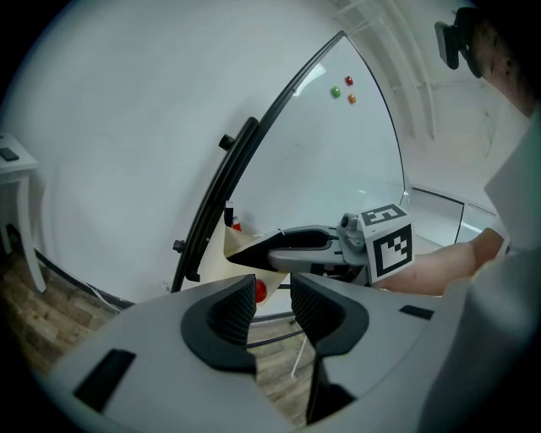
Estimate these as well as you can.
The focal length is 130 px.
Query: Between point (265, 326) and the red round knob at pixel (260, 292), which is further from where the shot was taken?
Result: point (265, 326)
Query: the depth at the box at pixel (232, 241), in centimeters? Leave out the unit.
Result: 17.4
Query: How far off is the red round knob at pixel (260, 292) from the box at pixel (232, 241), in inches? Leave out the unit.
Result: 3.1
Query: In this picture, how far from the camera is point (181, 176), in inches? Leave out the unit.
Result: 6.8
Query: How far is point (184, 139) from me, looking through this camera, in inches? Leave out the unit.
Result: 6.1
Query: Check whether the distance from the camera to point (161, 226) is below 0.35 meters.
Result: yes
